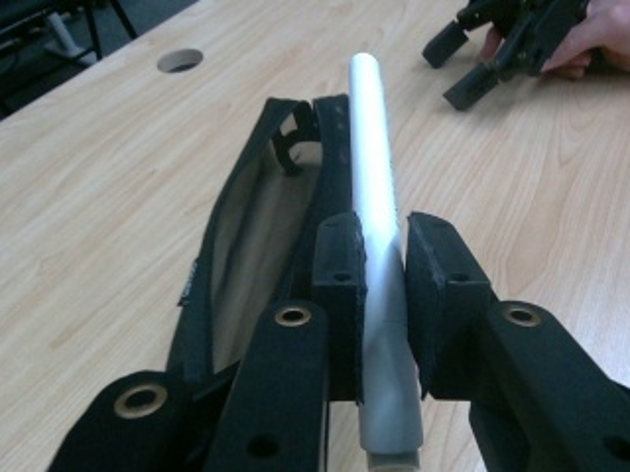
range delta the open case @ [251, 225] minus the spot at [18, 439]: 6.9 centimeters.
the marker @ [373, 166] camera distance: 13.2 centimeters.
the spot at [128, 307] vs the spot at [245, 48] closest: The spot at [128, 307].
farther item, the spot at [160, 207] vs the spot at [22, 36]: The spot at [22, 36].
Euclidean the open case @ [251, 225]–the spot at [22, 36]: 208.9 centimeters.
